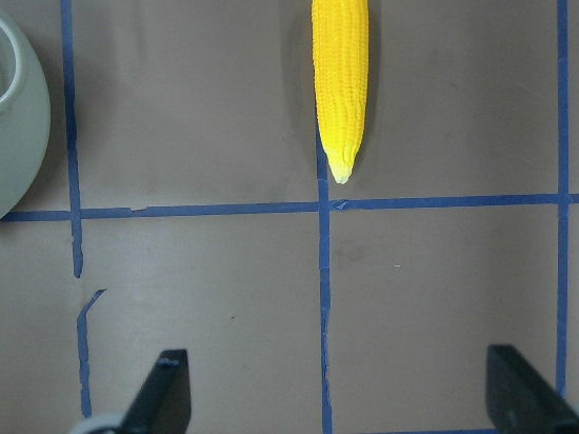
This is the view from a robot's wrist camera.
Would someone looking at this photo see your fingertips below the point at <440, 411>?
No.
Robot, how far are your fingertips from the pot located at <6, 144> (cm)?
I estimate 33.9 cm.
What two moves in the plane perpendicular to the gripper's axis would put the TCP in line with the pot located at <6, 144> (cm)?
Move the gripper 24.3 cm to the left and 6.4 cm up.
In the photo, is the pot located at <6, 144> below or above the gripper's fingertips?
In the photo, the pot located at <6, 144> is above the gripper's fingertips.
